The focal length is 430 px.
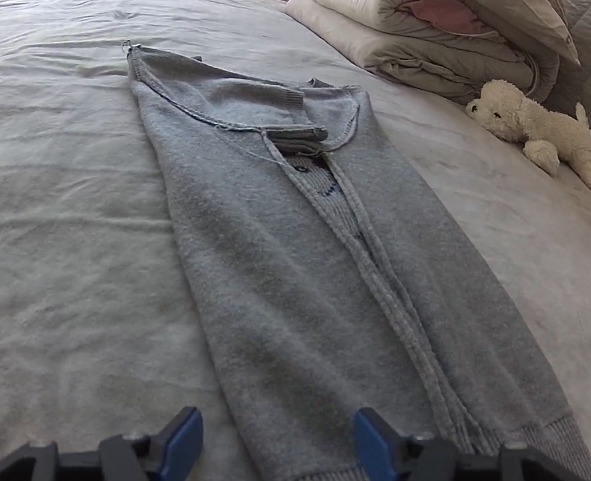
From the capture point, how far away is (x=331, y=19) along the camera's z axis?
0.90 m

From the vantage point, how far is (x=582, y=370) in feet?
0.88

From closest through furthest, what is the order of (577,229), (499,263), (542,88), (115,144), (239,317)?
(239,317) → (115,144) → (499,263) → (577,229) → (542,88)

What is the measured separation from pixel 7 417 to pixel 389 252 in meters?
0.23

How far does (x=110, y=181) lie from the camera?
0.27 m

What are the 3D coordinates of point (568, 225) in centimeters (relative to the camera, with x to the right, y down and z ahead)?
(38.3, -3.8, 51.4)

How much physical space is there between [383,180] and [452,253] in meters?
0.10

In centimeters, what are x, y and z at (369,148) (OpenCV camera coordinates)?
(7.4, -9.5, 42.2)

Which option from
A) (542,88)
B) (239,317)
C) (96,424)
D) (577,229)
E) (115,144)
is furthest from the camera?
(542,88)

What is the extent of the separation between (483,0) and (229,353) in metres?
0.82

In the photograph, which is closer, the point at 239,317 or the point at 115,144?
the point at 239,317

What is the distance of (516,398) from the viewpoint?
20.4 cm

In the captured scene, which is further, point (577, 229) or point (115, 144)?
point (577, 229)

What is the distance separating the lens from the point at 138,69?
397mm

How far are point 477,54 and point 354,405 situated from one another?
2.872ft

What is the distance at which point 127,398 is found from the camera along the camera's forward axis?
0.500 feet

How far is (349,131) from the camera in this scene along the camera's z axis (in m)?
0.43

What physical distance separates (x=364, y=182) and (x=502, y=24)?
0.71m

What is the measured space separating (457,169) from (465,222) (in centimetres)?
14.1

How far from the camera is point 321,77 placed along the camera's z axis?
2.039ft

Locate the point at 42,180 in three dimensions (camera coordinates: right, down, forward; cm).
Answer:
(-16.6, -4.6, 24.8)

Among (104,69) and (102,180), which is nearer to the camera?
(102,180)

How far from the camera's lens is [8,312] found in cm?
16.5
